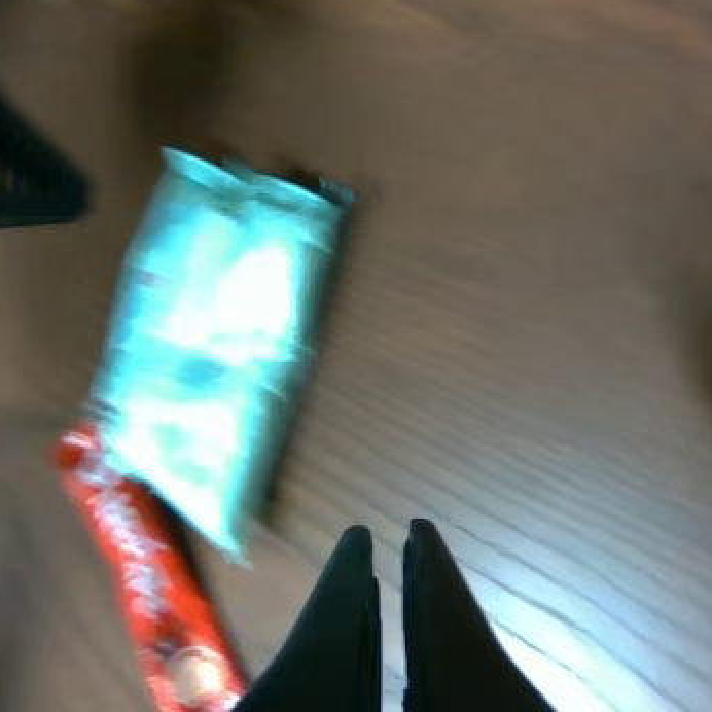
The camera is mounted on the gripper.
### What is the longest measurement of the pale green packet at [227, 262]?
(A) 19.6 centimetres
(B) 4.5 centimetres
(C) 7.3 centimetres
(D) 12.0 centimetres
(D) 12.0 centimetres

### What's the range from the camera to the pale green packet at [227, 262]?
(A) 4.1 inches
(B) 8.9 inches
(B) 8.9 inches

